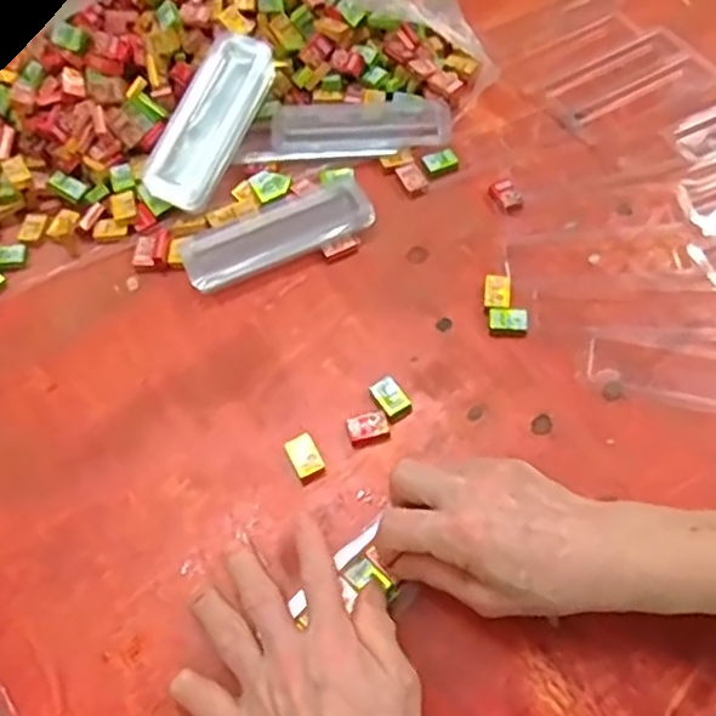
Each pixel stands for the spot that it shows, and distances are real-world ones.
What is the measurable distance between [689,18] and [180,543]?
23.59 inches

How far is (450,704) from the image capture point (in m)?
0.381

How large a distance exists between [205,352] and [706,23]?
0.512 m

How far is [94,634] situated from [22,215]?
1.079 ft

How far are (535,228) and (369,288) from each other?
128 mm

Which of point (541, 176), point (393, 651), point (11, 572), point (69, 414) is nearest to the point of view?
point (393, 651)

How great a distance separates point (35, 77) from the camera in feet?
1.869

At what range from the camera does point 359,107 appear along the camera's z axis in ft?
1.925

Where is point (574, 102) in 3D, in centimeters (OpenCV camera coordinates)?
(17.5, -20.7, 58.9)

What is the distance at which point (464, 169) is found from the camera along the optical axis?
1.828ft

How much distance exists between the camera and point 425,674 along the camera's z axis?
0.388 m

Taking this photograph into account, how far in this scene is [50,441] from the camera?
0.468 meters

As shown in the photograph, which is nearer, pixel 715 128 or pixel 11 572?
pixel 11 572

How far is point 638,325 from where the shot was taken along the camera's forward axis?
0.483 meters

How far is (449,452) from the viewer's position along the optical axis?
0.450 metres

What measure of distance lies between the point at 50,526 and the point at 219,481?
0.103 metres

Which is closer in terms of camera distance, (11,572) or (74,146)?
(11,572)

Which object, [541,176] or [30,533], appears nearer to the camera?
[30,533]

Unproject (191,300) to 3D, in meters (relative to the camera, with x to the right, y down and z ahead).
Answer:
(-0.119, -0.041, 0.519)

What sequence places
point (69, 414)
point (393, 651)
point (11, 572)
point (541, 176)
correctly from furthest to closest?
point (541, 176) > point (69, 414) > point (11, 572) > point (393, 651)

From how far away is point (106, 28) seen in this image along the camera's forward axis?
583mm

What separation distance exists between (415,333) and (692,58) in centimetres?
34.4

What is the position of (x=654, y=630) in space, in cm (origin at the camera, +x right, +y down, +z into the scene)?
(16.0, 14.6, 39.1)
